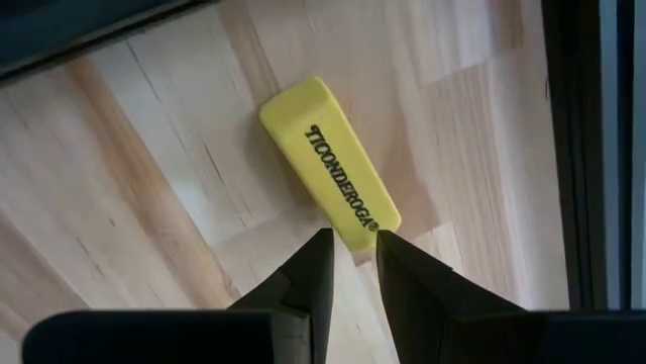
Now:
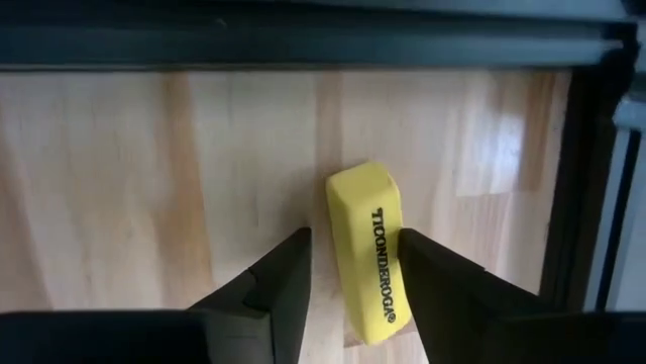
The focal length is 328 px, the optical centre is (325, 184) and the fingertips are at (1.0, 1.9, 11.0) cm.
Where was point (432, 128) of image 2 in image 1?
[369, 21]
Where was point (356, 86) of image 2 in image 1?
[262, 3]
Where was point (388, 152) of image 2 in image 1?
[326, 62]
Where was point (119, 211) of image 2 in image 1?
[93, 204]
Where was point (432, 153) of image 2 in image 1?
[379, 47]
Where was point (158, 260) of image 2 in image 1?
[149, 238]
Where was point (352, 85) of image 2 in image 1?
[257, 3]
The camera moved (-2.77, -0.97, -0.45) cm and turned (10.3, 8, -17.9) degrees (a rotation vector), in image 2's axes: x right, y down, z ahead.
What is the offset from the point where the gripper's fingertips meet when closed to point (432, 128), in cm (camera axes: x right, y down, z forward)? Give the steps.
Same point in image 1: (369, 21)
Lens distortion: small
Corrected for the turn = (369, 21) rotated by (-10.3, -8, 17.9) degrees = (358, 103)
Parallax in x = 358 − 432 = -74 px
Pixels from centre = 358 − 325 = 33 px
Depth = (focal length × move right − pixels from centre × move ahead) / parallax = (328 × (-2.77) − 33 × (-0.45)) / (-74) = (-908.56 − (-14.85)) / (-74) = -893.71 / (-74) = 12.1 cm
Right of the camera = (x − centre x) × depth / focal length = (432 − 325) × 12.1 / 328 = 3.9 cm
Down from the camera = (y − centre y) × depth / focal length = (128 − 184) × 12.1 / 328 = -2.1 cm
Offset = (right, down, depth) − fingertips = (3.9, -2.1, 12.1) − (1.0, 1.9, 11.0) = (2.9, -4.0, 1.1) cm
Between the fingers? no
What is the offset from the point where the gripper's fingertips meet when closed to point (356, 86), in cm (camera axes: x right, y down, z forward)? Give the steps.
Same point in image 1: (262, 3)
Lens distortion: small
Corrected for the turn = (262, 3) rotated by (-10.3, -8, 17.9) degrees = (268, 53)
Parallax in x = 268 − 356 = -88 px
Pixels from centre = 268 − 325 = -57 px
Depth = (focal length × move right − pixels from centre × move ahead) / parallax = (328 × (-2.77) − (-57) × (-0.45)) / (-88) = (-908.56 − 25.65) / (-88) = -934.21 / (-88) = 10.6 cm
Right of the camera = (x − centre x) × depth / focal length = (356 − 325) × 10.6 / 328 = 1.0 cm
Down from the camera = (y − centre y) × depth / focal length = (86 − 184) × 10.6 / 328 = -3.2 cm
Offset = (right, down, depth) − fingertips = (1.0, -3.2, 10.6) − (1.0, 1.9, 11.0) = (0.0, -5.1, -0.4) cm
Between the fingers? no
